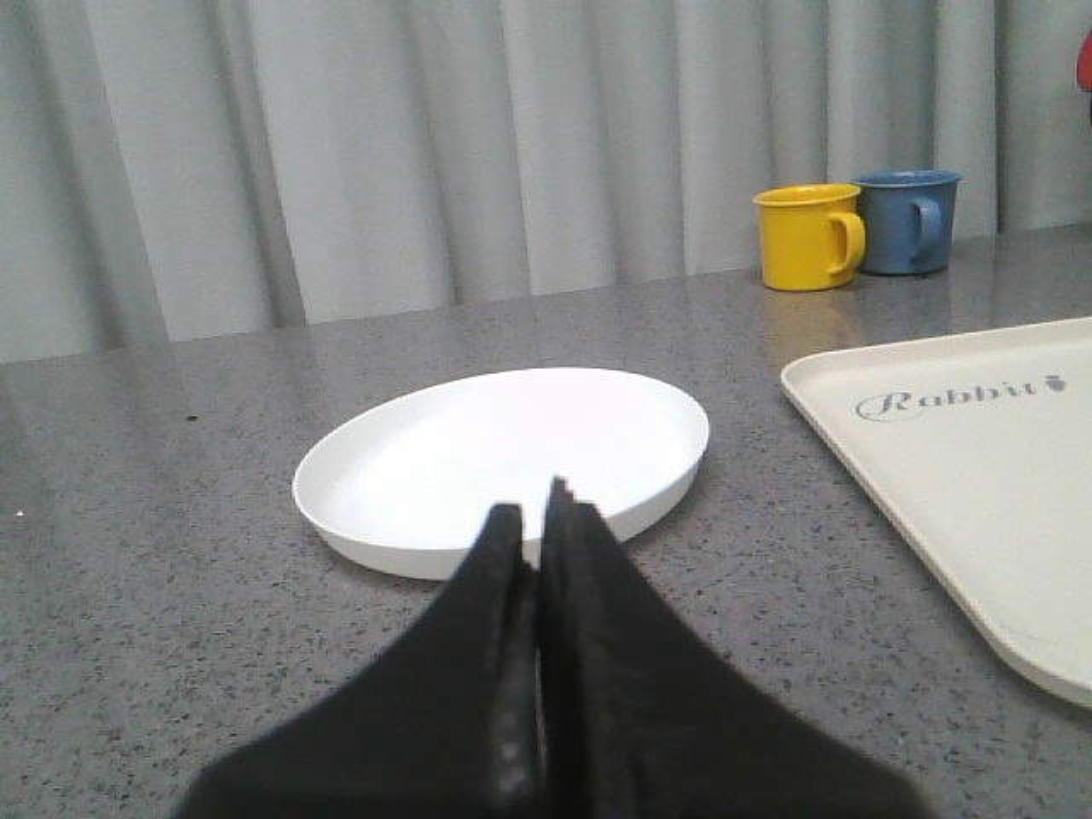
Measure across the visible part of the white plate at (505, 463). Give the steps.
Real span: about 17.5 cm
Opposite edges: (296, 508), (710, 432)
Span in pixels = sqrt((710 - 296)^2 + (508 - 432)^2) = 421 px
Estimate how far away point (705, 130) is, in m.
0.68
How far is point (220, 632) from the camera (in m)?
0.30
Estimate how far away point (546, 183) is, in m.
0.69
